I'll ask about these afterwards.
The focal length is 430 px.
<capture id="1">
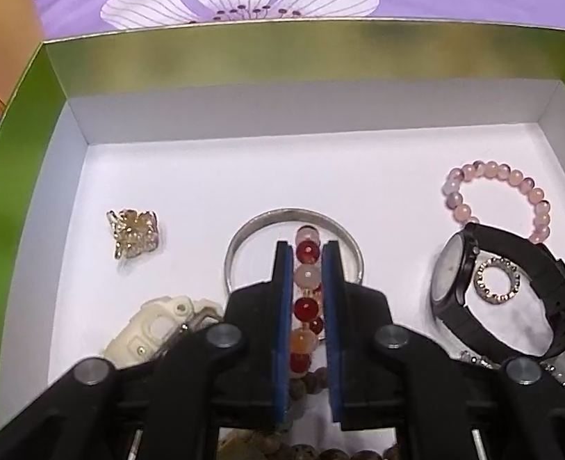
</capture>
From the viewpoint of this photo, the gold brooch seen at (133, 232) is 0.179 m away.
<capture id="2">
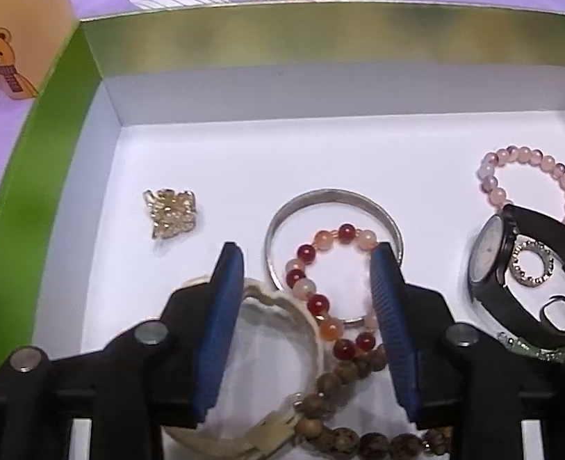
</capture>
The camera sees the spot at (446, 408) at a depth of 0.069 m.
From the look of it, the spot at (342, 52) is 0.179 m from the camera.
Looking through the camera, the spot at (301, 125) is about 0.216 m away.
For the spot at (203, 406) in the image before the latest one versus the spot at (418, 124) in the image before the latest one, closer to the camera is the spot at (203, 406) in the image before the latest one.
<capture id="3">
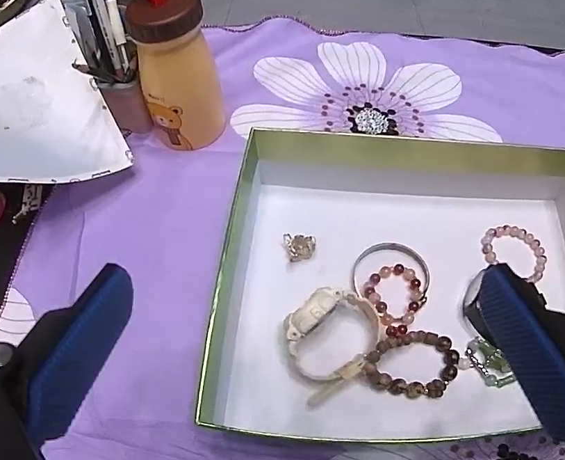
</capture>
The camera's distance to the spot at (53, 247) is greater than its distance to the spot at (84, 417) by 0.066 m.
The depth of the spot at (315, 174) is 0.338 m.
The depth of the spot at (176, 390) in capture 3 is 0.284 m.
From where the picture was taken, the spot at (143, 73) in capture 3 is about 0.319 m away.
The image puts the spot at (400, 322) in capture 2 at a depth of 0.088 m.
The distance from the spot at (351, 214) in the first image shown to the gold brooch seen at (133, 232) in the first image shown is 0.100 m.
